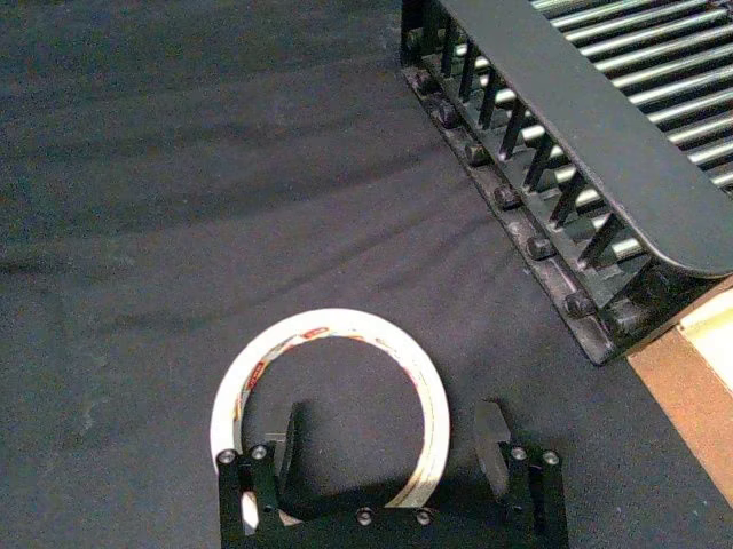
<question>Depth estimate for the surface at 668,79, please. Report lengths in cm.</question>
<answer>Roughly 26.5 cm.</answer>
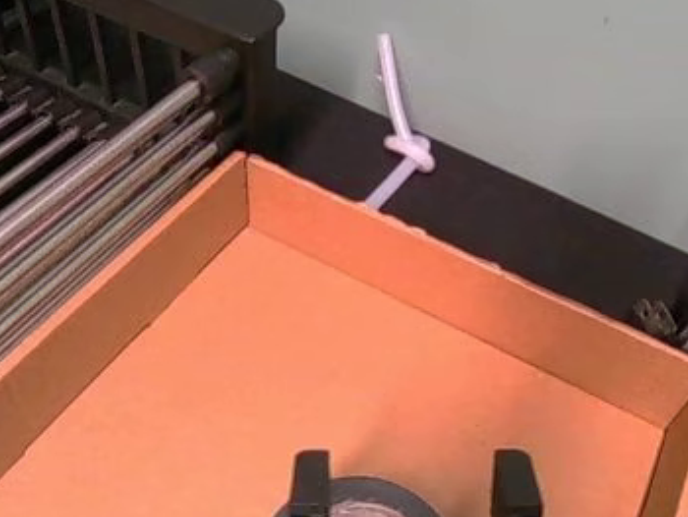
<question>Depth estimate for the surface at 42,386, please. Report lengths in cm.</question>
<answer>Roughly 25.8 cm.</answer>
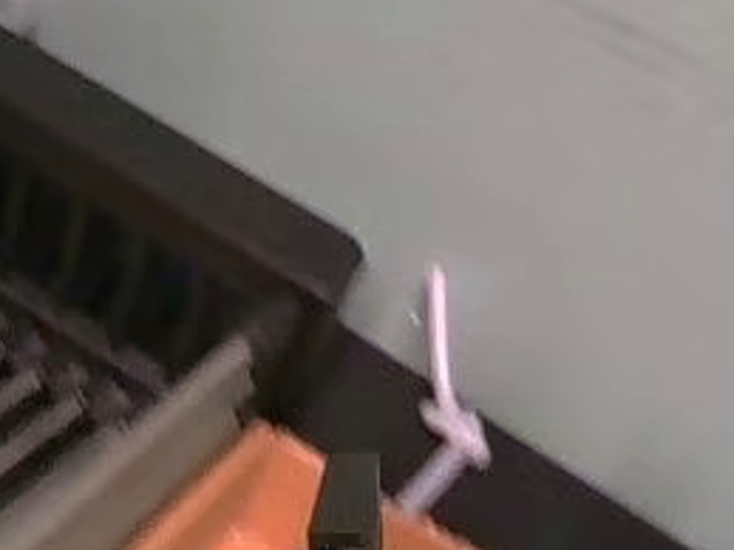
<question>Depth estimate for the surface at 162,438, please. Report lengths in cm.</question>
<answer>Roughly 28.4 cm.</answer>
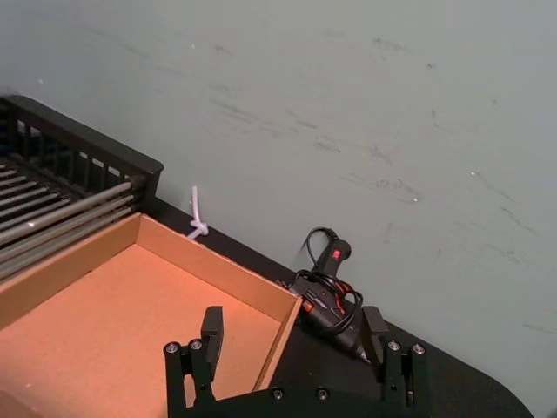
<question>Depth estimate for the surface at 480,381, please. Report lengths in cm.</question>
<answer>Roughly 38.9 cm.</answer>
